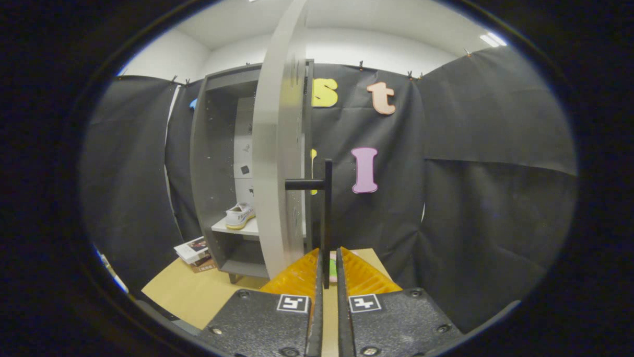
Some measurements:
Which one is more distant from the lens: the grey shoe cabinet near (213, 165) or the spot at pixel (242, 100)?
the spot at pixel (242, 100)
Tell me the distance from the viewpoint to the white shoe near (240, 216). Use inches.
21 in
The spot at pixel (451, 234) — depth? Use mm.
695 mm
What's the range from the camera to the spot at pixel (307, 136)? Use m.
0.44 m
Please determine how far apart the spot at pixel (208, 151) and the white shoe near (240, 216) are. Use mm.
304 mm
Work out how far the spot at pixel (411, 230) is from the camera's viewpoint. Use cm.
101 cm
